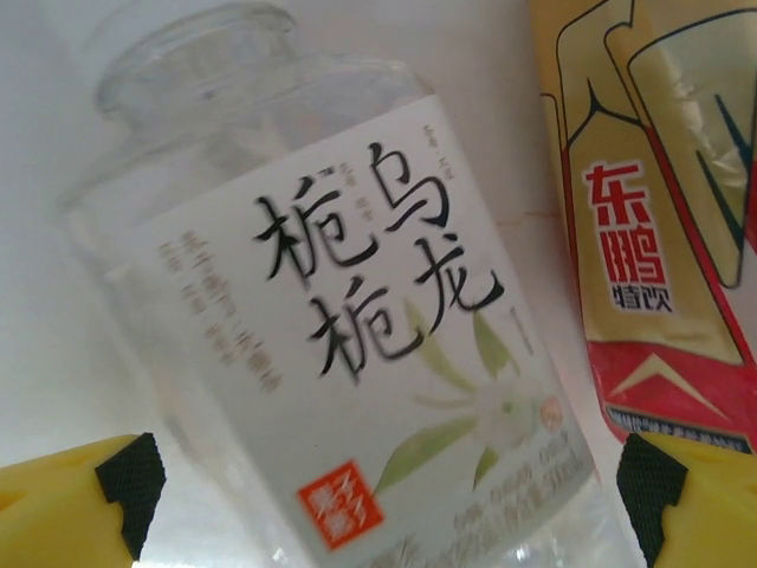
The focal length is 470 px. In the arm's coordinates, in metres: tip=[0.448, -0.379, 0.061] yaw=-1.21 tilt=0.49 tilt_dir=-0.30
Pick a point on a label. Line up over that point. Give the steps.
Label: pixel (337, 290)
Where the gripper would land: (386, 456)
Gap right in the picture ≈ -0.014 m
Gap up in the picture ≈ 0.035 m
Picture right, in the arm's axes = (cos(yaw), sin(yaw)) = (cos(-1.21), sin(-1.21)) = (0.353, -0.936)
Picture up, in the arm's axes = (-sin(yaw), cos(yaw)) = (0.936, 0.353)
Move = gap right · picture right + gap up · picture up = -0.014 · (0.353, -0.936) + 0.035 · (0.936, 0.353) = (0.028, 0.025) m
Goal = tip + move = (0.448, -0.379) + (0.028, 0.025) = (0.476, -0.354) m
Length of the move = √(0.028² + 0.025²) = 0.038 m
Lined up to begin with (within 0.02 m)? 0.038 ≥ 0.02, so no
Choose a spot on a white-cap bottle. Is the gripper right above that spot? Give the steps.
White-cap bottle: pixel (292, 255)
Where the gripper would land: (386, 456)
Gap right in the picture ≈ -0.020 m
Gap up in the picture ≈ 0.041 m
Picture right, in the arm's axes = (cos(yaw), sin(yaw)) = (cos(-1.21), sin(-1.21)) = (0.353, -0.936)
Picture up, in the arm's axes = (-sin(yaw), cos(yaw)) = (0.936, 0.353)
Move = gap right · picture right + gap up · picture up = -0.020 · (0.353, -0.936) + 0.041 · (0.936, 0.353) = (0.031, 0.033) m
Goal = tip + move = (0.448, -0.379) + (0.031, 0.033) = (0.479, -0.346) m
Length of the move = √(0.031² + 0.033²) = 0.045 m
Lined up (within 0.02 m)? 0.045 ≥ 0.02, so no
